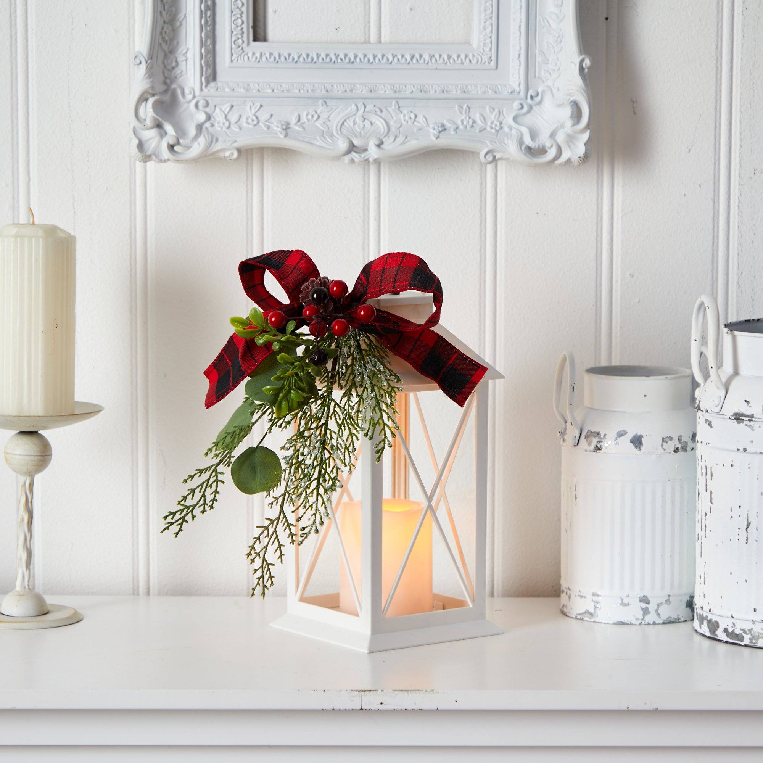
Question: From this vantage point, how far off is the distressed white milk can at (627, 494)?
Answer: around 106.3 cm

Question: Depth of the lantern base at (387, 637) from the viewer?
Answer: around 101.2 cm

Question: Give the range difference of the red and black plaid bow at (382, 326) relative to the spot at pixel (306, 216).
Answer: around -15.4 cm

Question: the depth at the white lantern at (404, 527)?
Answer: around 104.6 cm

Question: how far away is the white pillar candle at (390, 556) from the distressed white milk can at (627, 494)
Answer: around 18.4 cm

